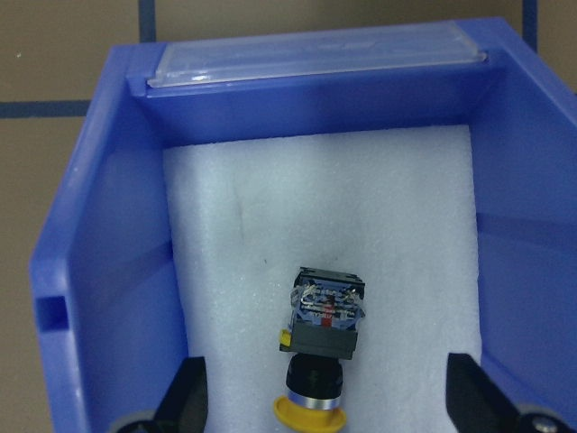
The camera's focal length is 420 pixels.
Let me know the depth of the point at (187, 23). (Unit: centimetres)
The depth of the point at (187, 23) is 25.4 centimetres.
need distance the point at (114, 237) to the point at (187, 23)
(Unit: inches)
The point at (114, 237) and the point at (187, 23) are 6.1 inches apart.
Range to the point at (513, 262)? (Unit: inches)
The point at (513, 262) appears at a camera distance of 8.2 inches.
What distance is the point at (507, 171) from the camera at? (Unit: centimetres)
The point at (507, 171) sits 20.7 centimetres from the camera.
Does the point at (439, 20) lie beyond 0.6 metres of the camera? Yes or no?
No
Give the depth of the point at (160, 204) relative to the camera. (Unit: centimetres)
Looking through the camera, the point at (160, 204) is about 22.1 centimetres away.
